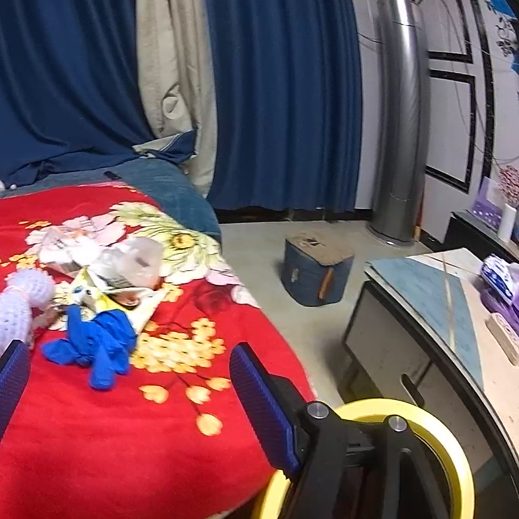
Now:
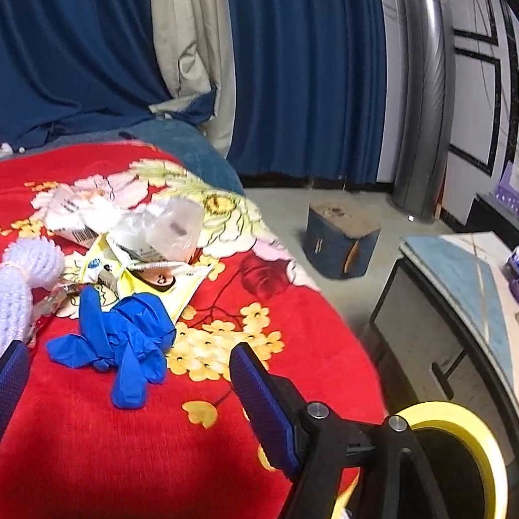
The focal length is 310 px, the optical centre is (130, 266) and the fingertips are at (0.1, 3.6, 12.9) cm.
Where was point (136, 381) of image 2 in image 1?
[106, 369]
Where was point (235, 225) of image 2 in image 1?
[194, 258]
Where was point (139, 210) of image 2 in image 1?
[113, 247]
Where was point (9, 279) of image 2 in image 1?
[14, 298]
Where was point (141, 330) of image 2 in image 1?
[111, 334]
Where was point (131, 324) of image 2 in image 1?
[103, 330]
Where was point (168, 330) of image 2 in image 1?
[132, 335]
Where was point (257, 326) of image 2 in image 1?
[204, 335]
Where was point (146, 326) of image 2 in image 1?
[114, 331]
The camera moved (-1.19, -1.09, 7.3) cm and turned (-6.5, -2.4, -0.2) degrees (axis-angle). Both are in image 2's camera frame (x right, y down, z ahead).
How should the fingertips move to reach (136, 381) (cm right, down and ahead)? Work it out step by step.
In image 1: (106, 369)
Lens distortion: small
Without the rotation = (106, 369) rotated by (6.5, 2.4, 0.2) degrees = (119, 331)
Shift in y = 331 - 381 = -50 px
Pixels from centre = 331 - 266 = 65 px
Depth = (focal length * move down - pixels from centre * move ahead) / shift = (310 * (-1.09) - 65 * 7.3) / (-50) = (-337.9 - 474.5) / (-50) = -812.4 / (-50) = 16.2 cm
Right of the camera: about 0.3 cm
Down from the camera: about 6.3 cm
From the fingertips = (right, down, depth) - fingertips = (0.3, 6.3, 16.2) - (0.1, 3.6, 12.9) = (0.2, 2.7, 3.3) cm
If I closed now, would that point be between the fingertips? no
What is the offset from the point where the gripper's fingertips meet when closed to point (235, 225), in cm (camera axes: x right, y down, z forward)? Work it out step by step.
In image 1: (194, 258)
Lens distortion: too large to triangulate
Estimated depth: about 30.3 cm
Right of the camera: about 10.8 cm
Down from the camera: about -4.2 cm
From the fingertips = (right, down, depth) - fingertips = (10.8, -4.2, 30.3) - (0.1, 3.6, 12.9) = (10.7, -7.8, 17.4) cm
If I closed now, would that point be between the fingertips? no
